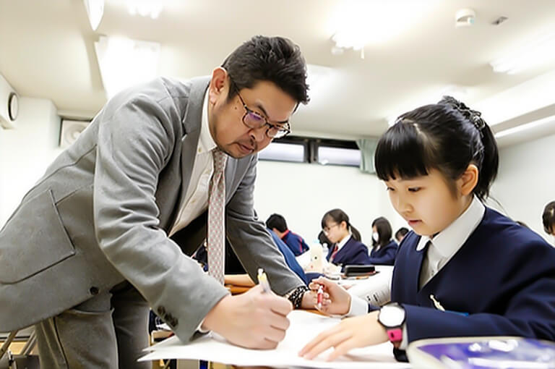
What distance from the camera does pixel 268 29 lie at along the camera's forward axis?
12.4 feet

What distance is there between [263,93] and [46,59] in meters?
4.34

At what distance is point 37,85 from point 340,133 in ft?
14.8

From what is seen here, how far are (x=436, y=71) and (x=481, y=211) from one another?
4165 mm

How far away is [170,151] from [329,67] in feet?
12.8

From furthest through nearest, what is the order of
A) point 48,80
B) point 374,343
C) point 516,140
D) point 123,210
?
point 516,140
point 48,80
point 123,210
point 374,343

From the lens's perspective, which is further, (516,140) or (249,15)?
(516,140)

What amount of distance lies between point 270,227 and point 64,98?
131 inches

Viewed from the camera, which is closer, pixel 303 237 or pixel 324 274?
pixel 324 274

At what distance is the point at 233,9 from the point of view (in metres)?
3.43

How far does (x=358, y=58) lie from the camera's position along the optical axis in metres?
4.30

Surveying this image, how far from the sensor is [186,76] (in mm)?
4852

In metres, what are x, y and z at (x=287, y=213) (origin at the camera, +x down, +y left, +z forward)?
(0.49, -0.16, 7.08)

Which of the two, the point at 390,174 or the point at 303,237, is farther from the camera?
the point at 303,237

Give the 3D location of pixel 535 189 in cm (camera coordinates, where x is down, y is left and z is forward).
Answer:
(7, -393, 650)

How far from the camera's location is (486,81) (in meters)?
4.88

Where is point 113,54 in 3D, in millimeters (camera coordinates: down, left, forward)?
(-1240, 1565, 4078)

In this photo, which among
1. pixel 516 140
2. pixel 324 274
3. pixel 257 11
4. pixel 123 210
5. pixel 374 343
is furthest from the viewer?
pixel 516 140

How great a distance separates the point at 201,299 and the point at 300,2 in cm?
309

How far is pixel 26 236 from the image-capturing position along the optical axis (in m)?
0.89

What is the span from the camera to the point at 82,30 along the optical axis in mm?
3803

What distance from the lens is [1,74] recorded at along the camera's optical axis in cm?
480

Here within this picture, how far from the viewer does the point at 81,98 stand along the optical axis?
5.63 meters
